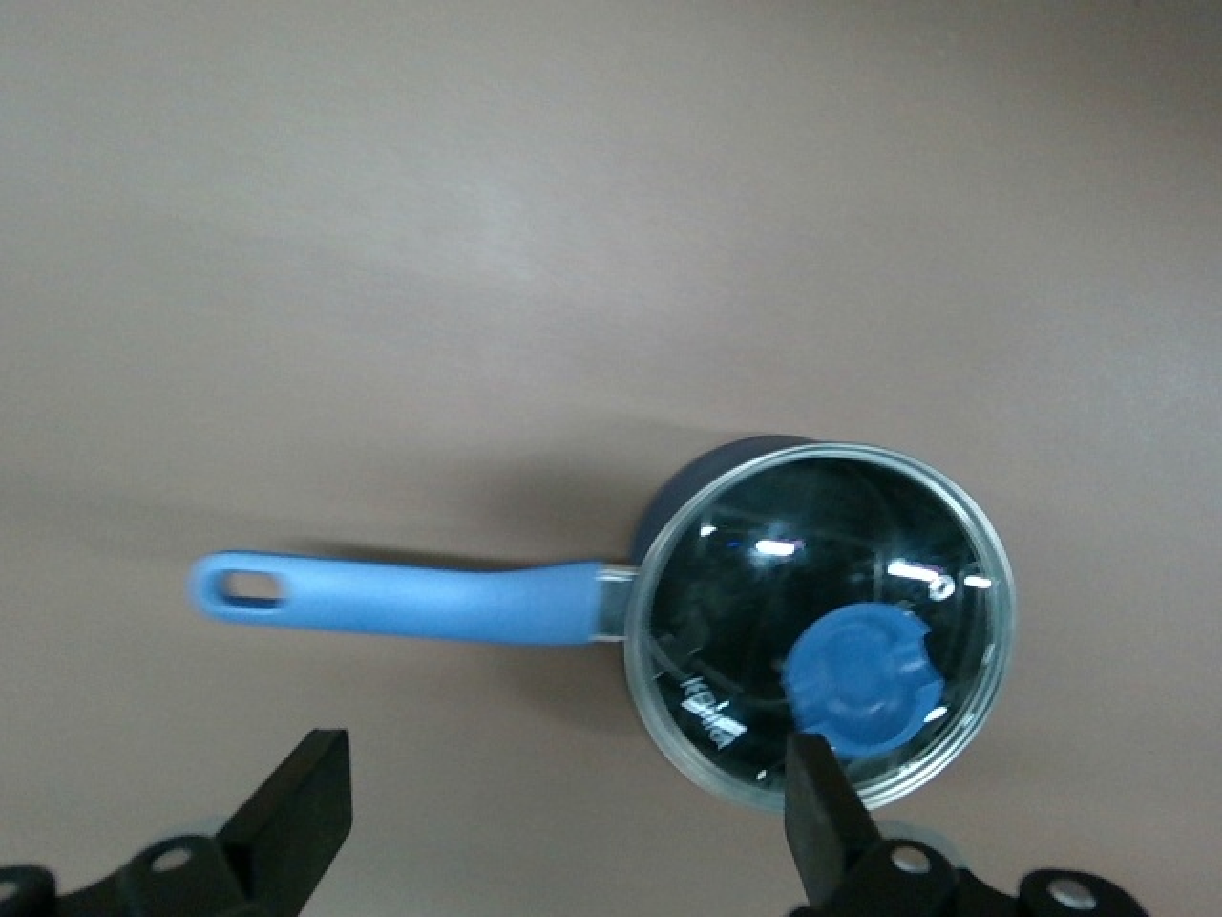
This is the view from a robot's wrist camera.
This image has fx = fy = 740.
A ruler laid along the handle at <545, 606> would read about 166 mm.
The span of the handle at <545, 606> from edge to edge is 29 mm.
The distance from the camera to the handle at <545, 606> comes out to 319 mm.
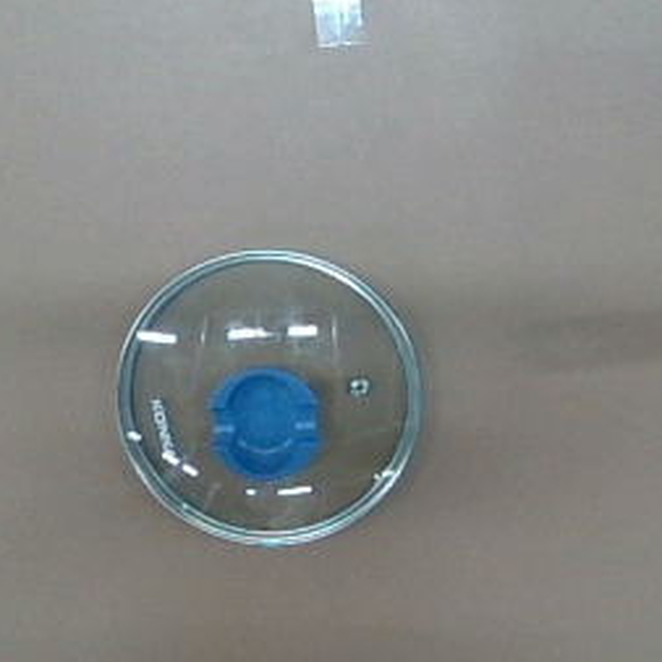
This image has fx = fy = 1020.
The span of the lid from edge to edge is 169 mm.
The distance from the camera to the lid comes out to 532 mm.
